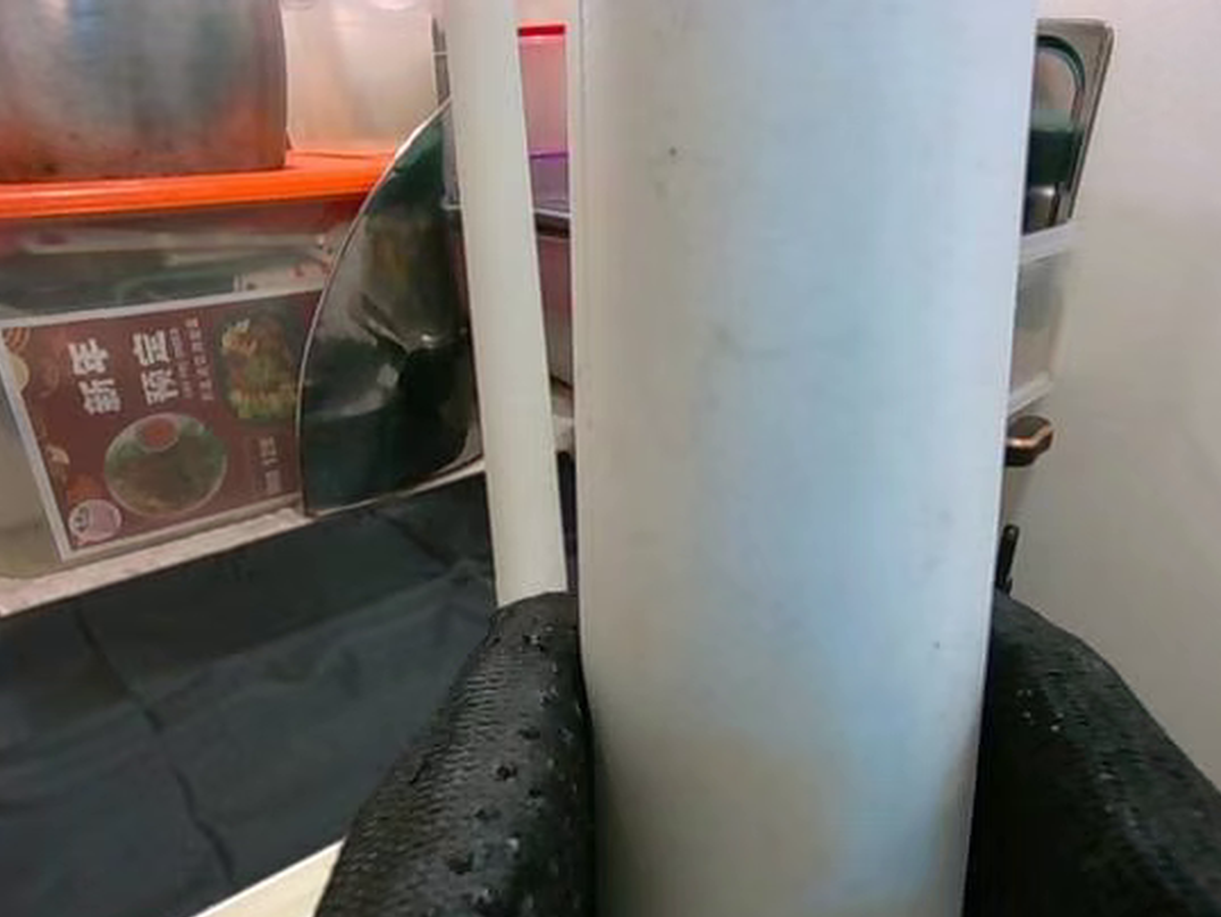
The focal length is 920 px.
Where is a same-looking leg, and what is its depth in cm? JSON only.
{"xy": [800, 455], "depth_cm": 6.3}
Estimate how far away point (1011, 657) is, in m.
0.075
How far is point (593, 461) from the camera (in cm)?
7.2
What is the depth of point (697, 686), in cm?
6.8
